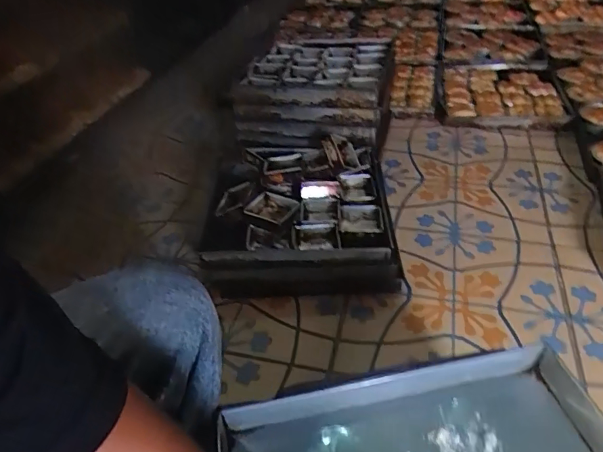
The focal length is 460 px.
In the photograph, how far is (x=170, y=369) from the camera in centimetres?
46.3

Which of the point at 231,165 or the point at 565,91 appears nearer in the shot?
the point at 231,165

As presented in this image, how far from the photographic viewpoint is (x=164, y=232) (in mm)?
1493

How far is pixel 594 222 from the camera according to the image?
1.260m

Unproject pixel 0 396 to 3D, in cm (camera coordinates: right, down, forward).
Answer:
(-16.2, 9.2, 24.8)

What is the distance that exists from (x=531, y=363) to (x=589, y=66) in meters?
1.788

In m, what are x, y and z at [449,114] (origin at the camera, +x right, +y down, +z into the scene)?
(0.556, -0.420, 1.732)

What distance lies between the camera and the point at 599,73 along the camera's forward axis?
1919 mm

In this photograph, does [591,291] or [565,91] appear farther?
[565,91]

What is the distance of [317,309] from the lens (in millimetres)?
1137

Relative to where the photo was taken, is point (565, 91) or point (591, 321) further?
point (565, 91)

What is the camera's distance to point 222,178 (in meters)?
1.413

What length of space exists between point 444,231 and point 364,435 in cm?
81.0

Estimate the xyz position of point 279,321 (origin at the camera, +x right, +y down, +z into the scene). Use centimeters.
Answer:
(-5.3, 23.2, 112.5)

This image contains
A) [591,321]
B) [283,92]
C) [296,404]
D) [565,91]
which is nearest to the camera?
[296,404]

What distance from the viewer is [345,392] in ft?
1.973

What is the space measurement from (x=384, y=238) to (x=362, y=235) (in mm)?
57

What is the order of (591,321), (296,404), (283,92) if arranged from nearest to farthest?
(296,404) < (591,321) < (283,92)

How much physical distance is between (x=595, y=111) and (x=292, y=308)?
126.0 cm

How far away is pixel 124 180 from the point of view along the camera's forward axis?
5.715 feet

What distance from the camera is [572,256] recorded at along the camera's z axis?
1202mm

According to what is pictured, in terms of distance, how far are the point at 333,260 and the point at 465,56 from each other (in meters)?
1.456

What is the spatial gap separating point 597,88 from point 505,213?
0.824 metres
